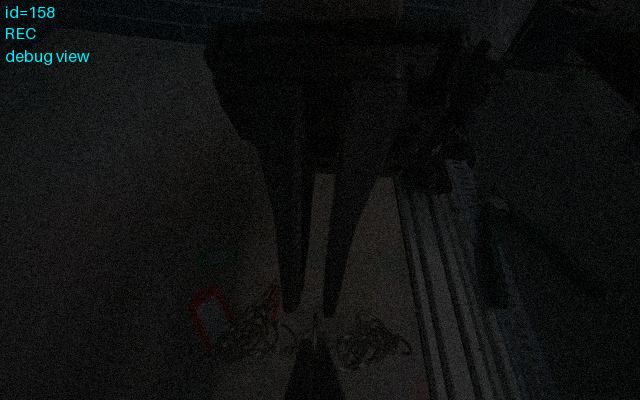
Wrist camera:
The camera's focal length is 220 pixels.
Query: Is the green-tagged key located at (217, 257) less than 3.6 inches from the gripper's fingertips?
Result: no
